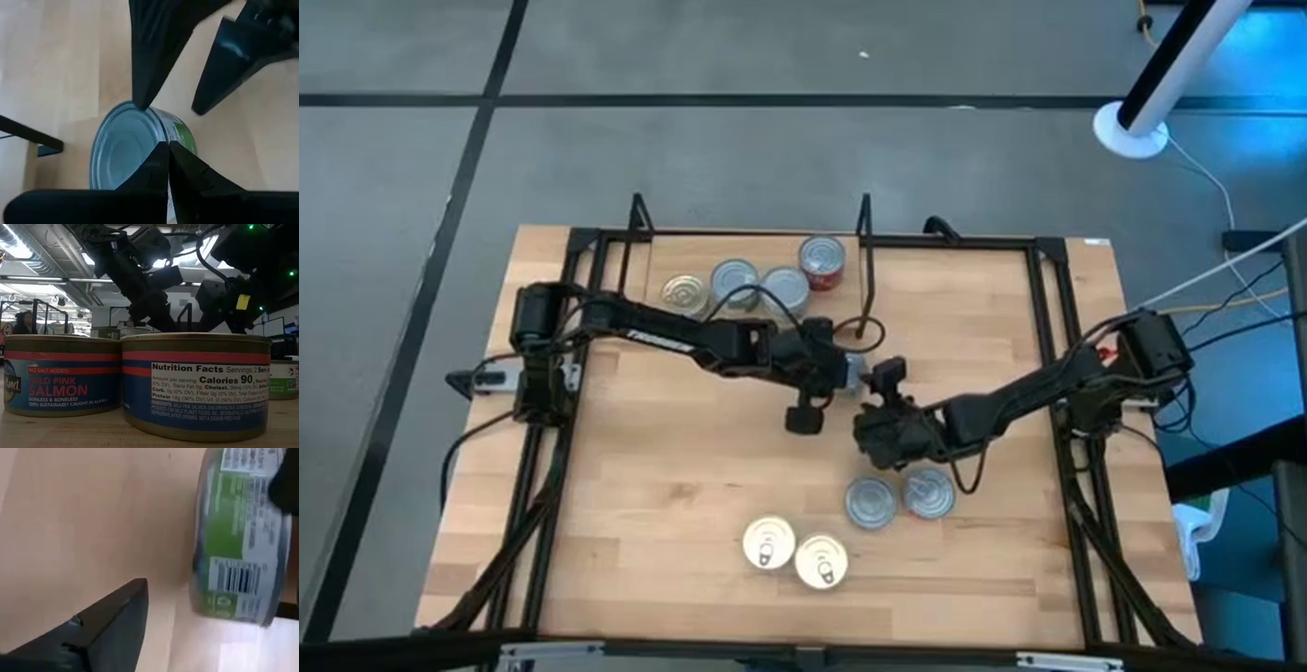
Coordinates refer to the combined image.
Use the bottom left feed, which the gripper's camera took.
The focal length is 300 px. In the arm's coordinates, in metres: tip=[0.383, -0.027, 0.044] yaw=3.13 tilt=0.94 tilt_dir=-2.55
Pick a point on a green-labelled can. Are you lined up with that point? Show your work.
Green-labelled can: at (241, 532)
Going straight down, the gripper lands at: (129, 587)
Error right in the image ≈ 0.007 m
Error up in the image ≈ 0.022 m
Image right, in the arm's axes = (cos(yaw), sin(yaw)) = (cos(3.13), sin(3.13)) = (-1.000, 0.012)
Image up, in the arm's axes = (-sin(yaw), cos(yaw)) = (-0.012, -1.000)
Move = error right × image right + error up × image up = 0.007 × (-1.000, 0.012) + 0.022 × (-0.012, -1.000) = (-0.007, -0.022) m
Target = tip + move = (0.383, -0.027) + (-0.007, -0.022) = (0.376, -0.049) m
Length of the move = √((-0.007)² + (-0.022)²) = 0.023 m
Lined up (within 0.02 m)? 0.023 ≥ 0.02, so no
